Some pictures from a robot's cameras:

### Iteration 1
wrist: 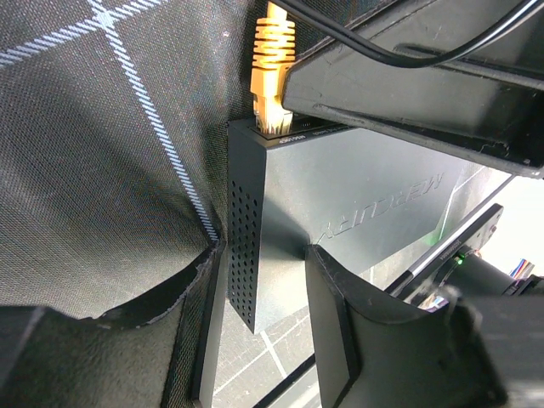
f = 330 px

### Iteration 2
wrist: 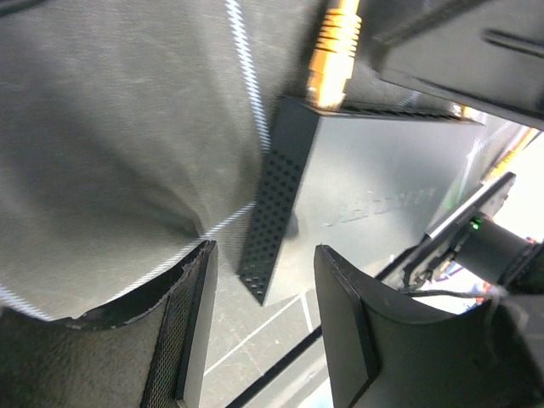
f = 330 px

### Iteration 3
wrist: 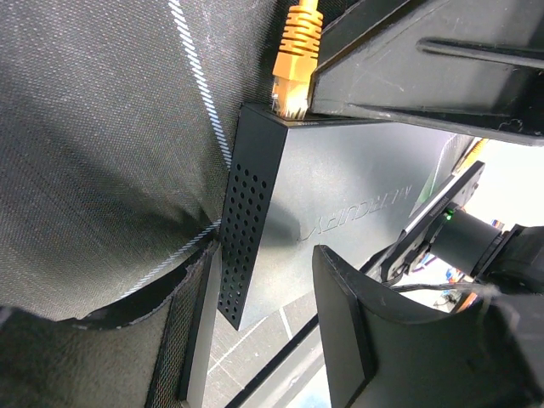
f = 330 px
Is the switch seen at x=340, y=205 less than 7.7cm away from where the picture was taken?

no

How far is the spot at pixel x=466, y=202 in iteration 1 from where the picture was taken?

around 33.6cm

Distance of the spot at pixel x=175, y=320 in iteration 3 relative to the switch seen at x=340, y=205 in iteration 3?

around 10.2cm

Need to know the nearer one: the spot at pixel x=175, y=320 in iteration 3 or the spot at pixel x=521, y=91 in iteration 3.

the spot at pixel x=175, y=320 in iteration 3

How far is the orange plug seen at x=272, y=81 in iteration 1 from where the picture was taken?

around 10.5cm

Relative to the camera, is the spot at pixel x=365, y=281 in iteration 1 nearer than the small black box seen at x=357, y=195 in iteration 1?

yes

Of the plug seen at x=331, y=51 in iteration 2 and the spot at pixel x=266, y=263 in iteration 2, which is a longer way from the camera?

the spot at pixel x=266, y=263 in iteration 2

